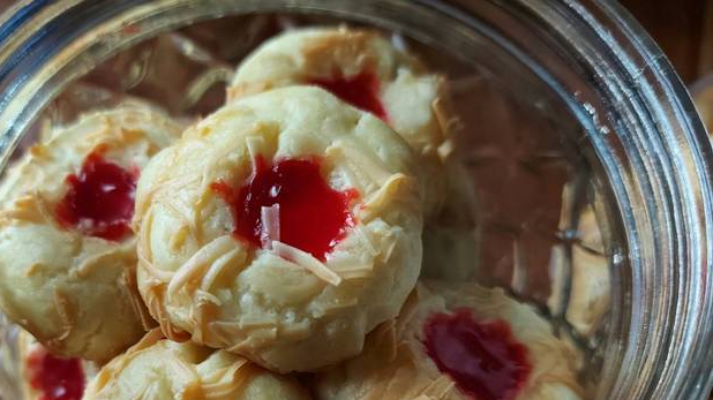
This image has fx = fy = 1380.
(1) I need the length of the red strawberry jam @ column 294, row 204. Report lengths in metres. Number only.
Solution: 0.020
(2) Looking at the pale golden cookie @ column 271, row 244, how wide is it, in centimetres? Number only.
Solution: 4.1
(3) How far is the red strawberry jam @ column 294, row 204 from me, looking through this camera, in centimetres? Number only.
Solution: 18.9
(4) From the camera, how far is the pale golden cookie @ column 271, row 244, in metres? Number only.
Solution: 0.186
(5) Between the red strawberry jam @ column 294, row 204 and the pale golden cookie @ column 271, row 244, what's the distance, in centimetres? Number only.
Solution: 0.7
